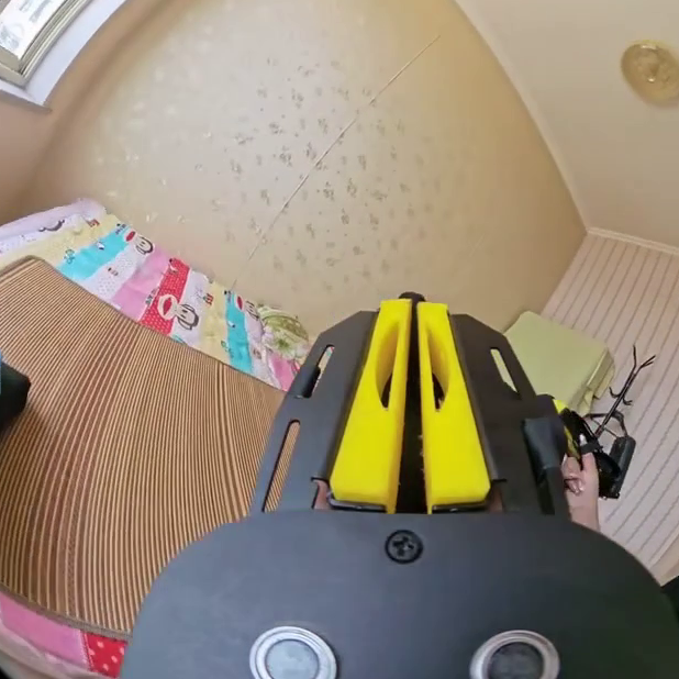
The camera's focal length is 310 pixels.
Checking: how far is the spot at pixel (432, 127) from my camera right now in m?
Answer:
1.55
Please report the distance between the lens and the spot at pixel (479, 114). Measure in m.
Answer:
1.56
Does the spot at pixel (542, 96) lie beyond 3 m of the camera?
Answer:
no
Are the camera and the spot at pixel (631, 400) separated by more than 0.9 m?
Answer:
yes
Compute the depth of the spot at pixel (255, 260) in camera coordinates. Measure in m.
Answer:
1.65
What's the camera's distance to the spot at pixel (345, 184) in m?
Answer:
1.60
